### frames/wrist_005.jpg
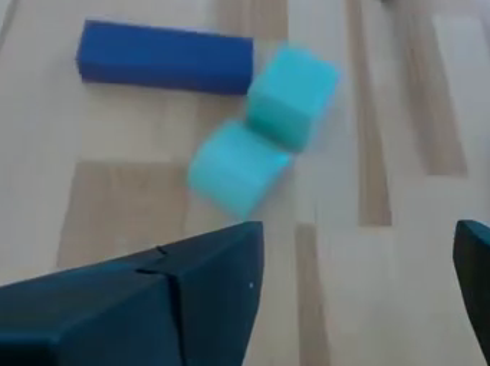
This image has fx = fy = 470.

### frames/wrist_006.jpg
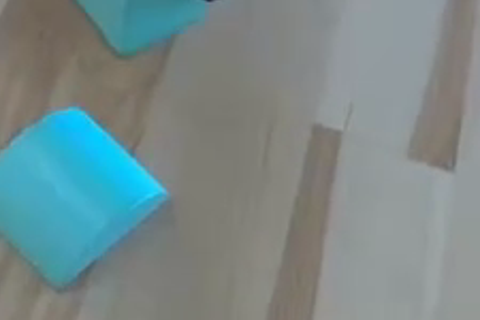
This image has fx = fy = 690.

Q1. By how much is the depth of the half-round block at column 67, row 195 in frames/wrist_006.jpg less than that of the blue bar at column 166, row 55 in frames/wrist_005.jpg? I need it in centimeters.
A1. 5.8cm

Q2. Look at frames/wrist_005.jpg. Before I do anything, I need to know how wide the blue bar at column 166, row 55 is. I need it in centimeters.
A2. 2.9cm

